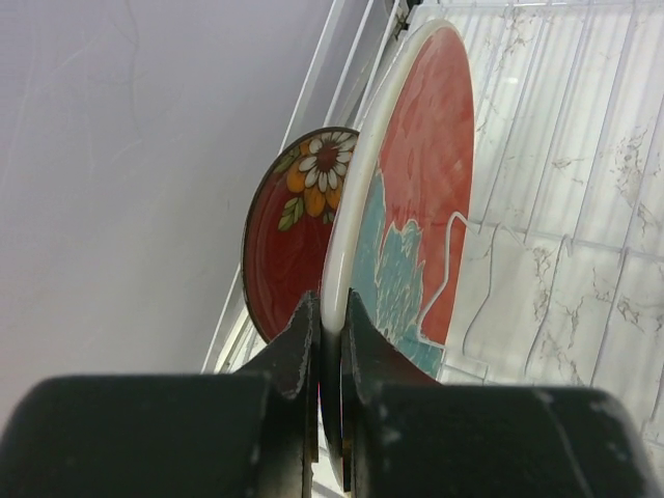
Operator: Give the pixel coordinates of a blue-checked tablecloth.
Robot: There isn't a blue-checked tablecloth in this view.
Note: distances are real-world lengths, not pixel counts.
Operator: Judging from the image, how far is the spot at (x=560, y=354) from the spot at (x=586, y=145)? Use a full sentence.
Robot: A straight line from the spot at (x=560, y=354) to the spot at (x=586, y=145) would be 6.2 inches long.
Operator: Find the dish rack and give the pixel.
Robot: (x=540, y=301)
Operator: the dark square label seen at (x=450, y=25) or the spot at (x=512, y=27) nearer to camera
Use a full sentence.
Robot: I'd need a view that shows the dark square label, and this one doesn't.
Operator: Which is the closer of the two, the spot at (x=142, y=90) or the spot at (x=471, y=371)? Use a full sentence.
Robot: Looking at the spot at (x=142, y=90) and the spot at (x=471, y=371), the camera sits closer to the spot at (x=142, y=90).
